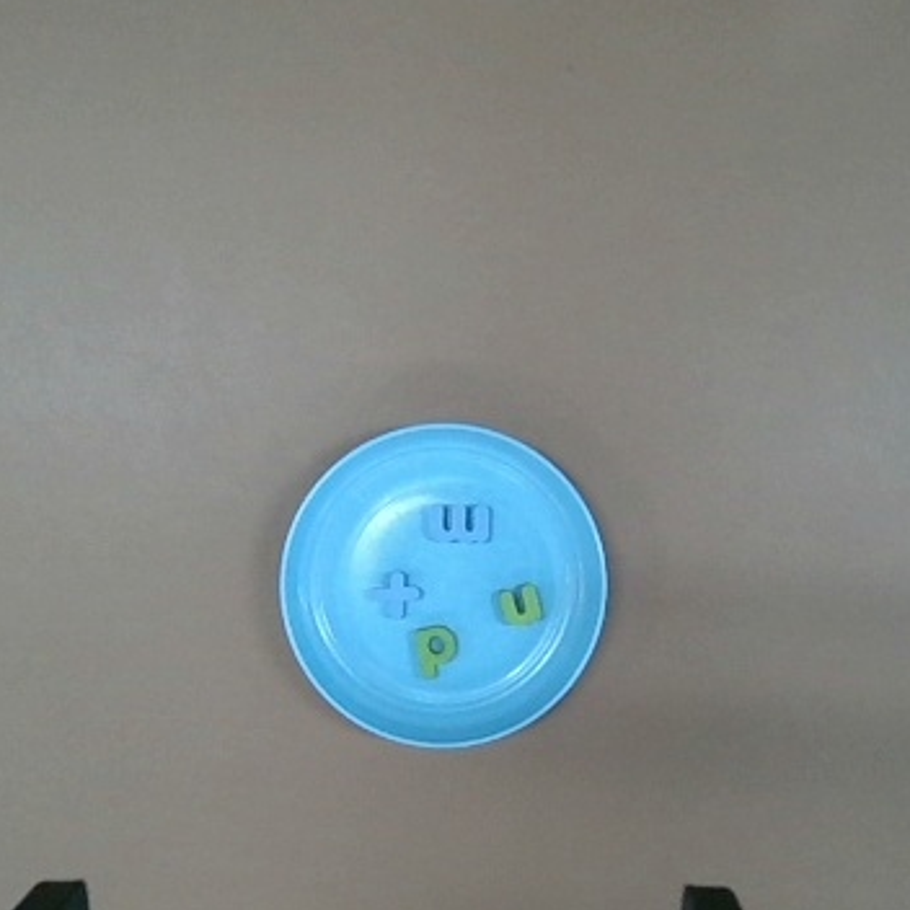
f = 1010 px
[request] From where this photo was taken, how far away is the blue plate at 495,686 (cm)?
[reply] approx. 63.8cm
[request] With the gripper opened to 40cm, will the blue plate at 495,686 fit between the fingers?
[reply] yes
